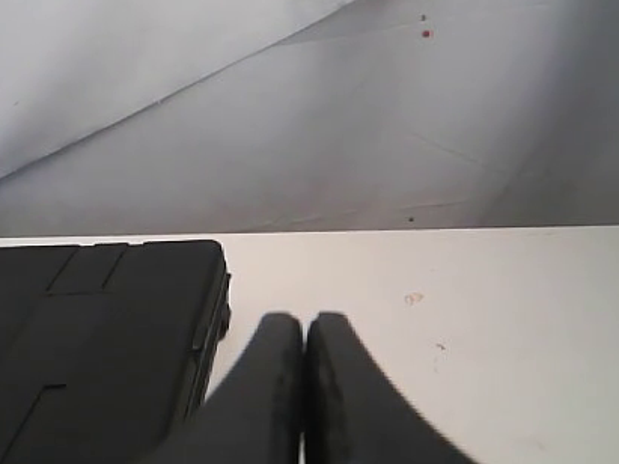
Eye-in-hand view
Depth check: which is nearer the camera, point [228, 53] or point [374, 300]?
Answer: Point [374, 300]
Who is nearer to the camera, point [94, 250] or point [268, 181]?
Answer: Point [94, 250]
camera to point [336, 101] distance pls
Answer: 93.9 cm
